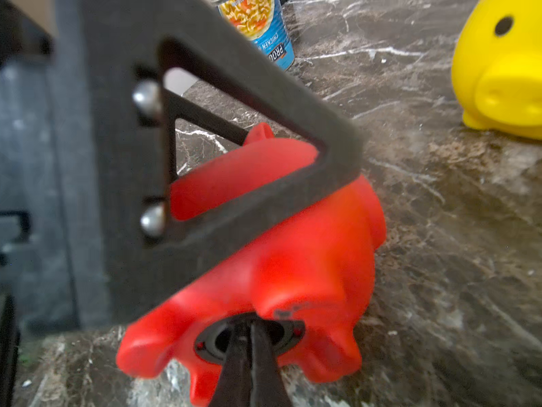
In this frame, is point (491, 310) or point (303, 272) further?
point (491, 310)

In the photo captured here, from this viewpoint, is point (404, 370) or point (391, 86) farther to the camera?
point (391, 86)

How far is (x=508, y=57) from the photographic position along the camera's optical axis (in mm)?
121

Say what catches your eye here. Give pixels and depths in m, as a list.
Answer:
- black plug (284, 331): 0.089 m
- counter (470, 247): 0.139 m
- red piggy bank (312, 253): 0.073 m

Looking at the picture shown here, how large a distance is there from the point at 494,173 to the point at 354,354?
14.3 cm

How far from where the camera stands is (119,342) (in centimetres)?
18.1

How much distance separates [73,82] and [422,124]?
0.230 meters

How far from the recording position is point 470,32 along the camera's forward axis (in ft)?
0.457

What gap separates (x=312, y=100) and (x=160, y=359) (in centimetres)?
8.8

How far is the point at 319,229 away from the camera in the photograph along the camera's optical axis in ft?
0.250

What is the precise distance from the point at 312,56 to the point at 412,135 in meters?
0.213

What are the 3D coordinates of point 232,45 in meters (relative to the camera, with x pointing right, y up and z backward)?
(-0.008, 0.030, -0.046)

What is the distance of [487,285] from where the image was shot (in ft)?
0.417

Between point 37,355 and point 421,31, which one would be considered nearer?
point 37,355

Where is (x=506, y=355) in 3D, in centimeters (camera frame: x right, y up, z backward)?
(10.3, -6.2, -11.1)

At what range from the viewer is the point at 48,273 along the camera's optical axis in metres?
0.035

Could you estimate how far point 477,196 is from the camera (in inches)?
6.04

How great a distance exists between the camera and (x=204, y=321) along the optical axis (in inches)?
2.93
